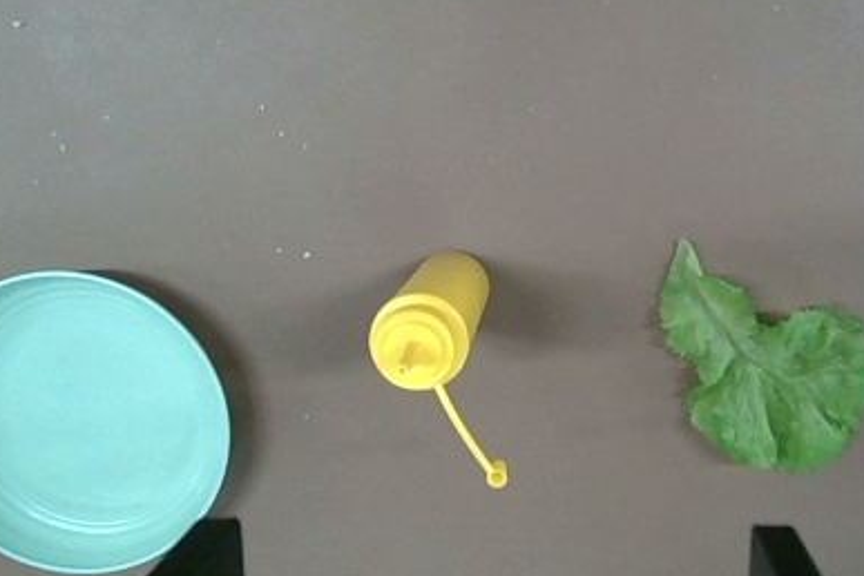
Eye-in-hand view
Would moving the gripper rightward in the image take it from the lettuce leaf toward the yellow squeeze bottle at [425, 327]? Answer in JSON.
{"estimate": "no"}
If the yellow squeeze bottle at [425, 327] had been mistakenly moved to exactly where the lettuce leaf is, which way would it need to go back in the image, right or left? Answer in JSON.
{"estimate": "left"}
